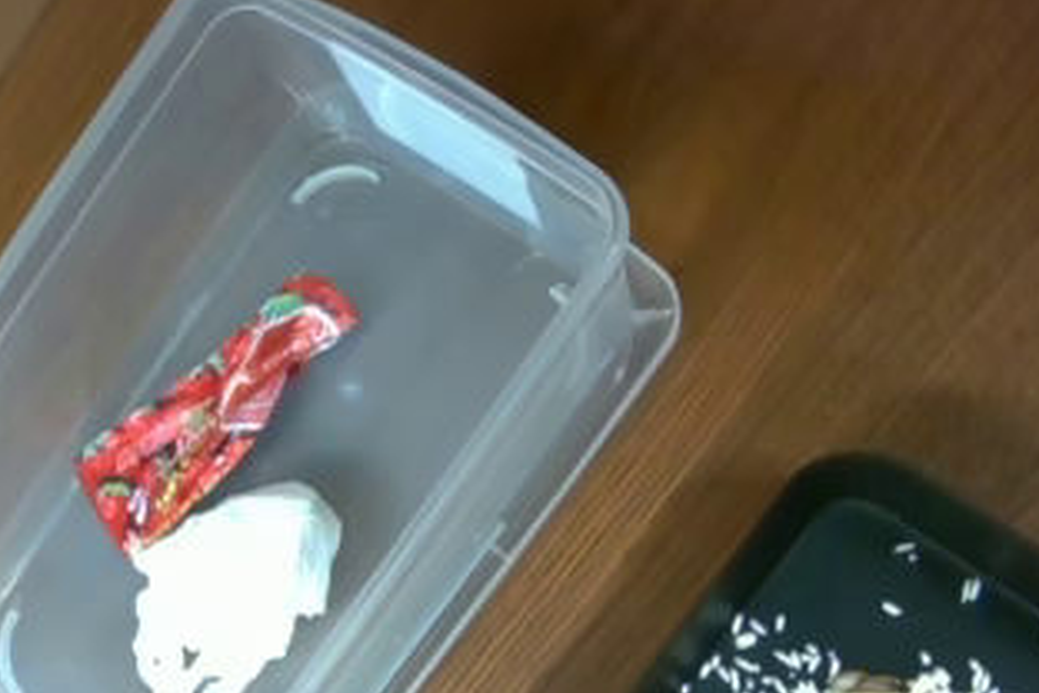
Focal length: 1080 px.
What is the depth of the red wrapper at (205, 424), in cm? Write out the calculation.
True span ~ 13.4 cm
Opposite edges: (98, 513), (350, 306)
Span in the image = sqrt((350 - 98)**2 + (513 - 306)**2) = 326 px
Depth = focal length * true span / span in the image = 1080 * 13.4 / 326 = 44.4 cm
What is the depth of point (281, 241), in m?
0.456
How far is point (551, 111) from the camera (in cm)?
42.5
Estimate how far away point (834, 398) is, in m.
0.370
